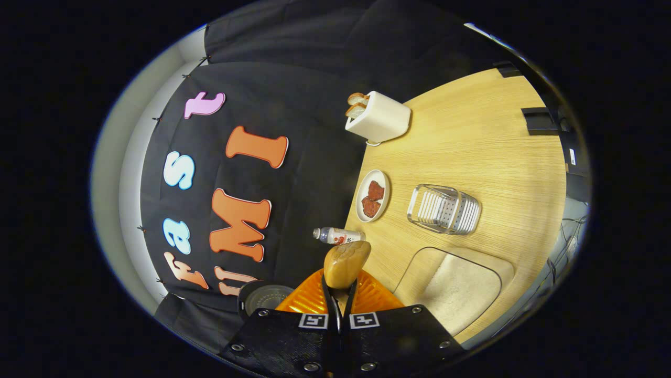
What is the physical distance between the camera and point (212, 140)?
60.6 cm

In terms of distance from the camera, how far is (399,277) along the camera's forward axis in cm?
38.3

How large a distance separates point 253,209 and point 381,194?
564 mm

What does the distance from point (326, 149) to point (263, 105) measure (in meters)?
0.405

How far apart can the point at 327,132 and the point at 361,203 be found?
0.416m

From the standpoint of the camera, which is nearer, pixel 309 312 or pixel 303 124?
pixel 309 312

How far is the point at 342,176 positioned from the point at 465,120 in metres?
0.619

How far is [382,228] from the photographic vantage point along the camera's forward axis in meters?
0.536

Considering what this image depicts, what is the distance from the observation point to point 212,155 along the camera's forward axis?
61.6cm

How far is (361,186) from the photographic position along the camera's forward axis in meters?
0.695

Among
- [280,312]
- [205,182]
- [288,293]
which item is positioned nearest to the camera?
[280,312]

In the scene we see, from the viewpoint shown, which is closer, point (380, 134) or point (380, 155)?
point (380, 134)

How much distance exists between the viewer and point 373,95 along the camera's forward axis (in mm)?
394

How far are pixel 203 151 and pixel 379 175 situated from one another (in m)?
0.823

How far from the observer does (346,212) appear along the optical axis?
2.753 feet

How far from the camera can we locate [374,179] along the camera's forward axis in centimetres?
63.6

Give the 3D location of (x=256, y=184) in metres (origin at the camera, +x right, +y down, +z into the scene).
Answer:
(-0.368, -0.045, 0.701)

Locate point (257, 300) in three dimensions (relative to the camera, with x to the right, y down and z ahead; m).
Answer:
(-0.217, 0.330, 0.330)

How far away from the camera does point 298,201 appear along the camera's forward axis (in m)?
0.765

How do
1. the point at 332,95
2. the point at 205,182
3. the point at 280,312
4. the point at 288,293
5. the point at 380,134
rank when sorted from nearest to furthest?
the point at 280,312
the point at 288,293
the point at 380,134
the point at 205,182
the point at 332,95

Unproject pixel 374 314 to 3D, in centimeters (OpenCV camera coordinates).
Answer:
(1.9, 7.0, 6.3)

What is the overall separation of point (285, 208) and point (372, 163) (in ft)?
1.505

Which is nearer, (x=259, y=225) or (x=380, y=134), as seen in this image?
(x=380, y=134)
